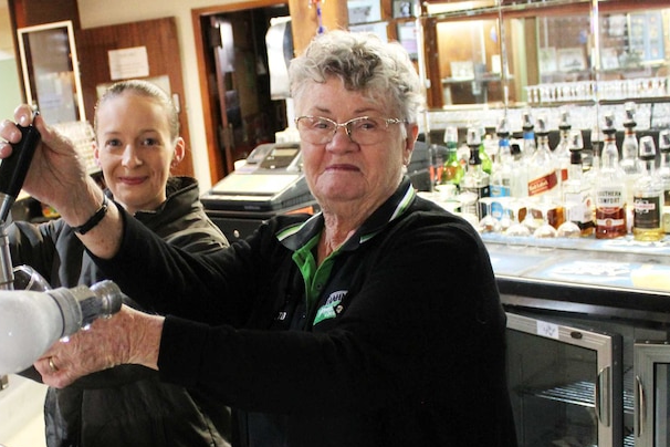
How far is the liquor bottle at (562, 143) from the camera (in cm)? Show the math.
Endpoints: (563, 111), (561, 184)
Real span ≈ 25.4 cm
Apparent span = √((563 - 561)² + (184 - 111)²) = 73 px
Focal length ≈ 880 px
Distance = focal length × real span / apparent span = 880 × 25.4 / 73 = 306.2 cm
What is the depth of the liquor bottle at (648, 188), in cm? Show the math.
Endpoints: (648, 135), (648, 242)
Real span ≈ 32.4 cm
Apparent span = 242 - 135 = 107 px
Distance = focal length × real span / apparent span = 880 × 32.4 / 107 = 266.5 cm
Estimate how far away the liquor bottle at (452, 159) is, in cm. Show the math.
Endpoints: (455, 126), (450, 184)
Real span ≈ 22.6 cm
Apparent span = √((455 - 450)² + (184 - 126)²) = 58 px
Distance = focal length × real span / apparent span = 880 × 22.6 / 58 = 342.9 cm
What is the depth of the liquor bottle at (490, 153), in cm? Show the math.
Endpoints: (494, 127), (488, 173)
Real span ≈ 17.7 cm
Apparent span = √((494 - 488)² + (173 - 127)²) = 46 px
Distance = focal length × real span / apparent span = 880 × 17.7 / 46 = 338.6 cm
